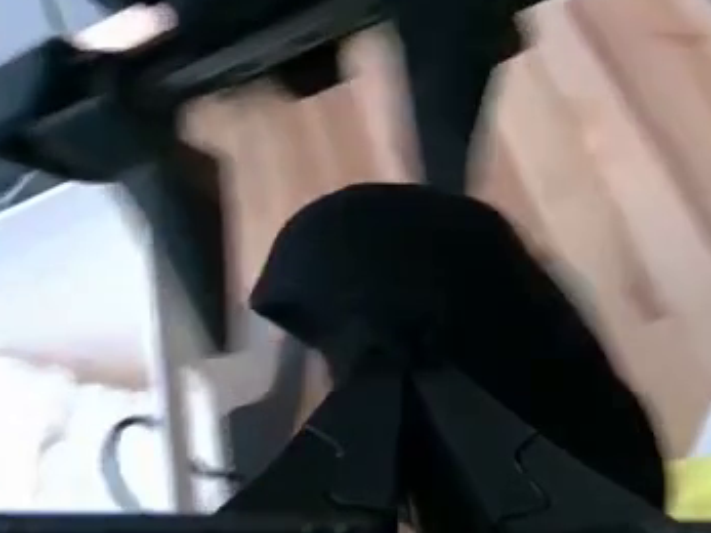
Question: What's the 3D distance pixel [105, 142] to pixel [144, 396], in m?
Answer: They're about 0.273 m apart.

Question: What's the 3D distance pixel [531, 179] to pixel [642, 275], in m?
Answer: They're about 0.110 m apart.

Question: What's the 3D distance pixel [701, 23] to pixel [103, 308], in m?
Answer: They're about 0.484 m apart.

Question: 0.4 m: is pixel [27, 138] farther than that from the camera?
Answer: No

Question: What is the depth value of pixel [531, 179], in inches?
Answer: 19.8 in or so.

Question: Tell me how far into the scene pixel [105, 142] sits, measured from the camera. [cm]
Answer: It's roughly 21.4 cm from the lens.

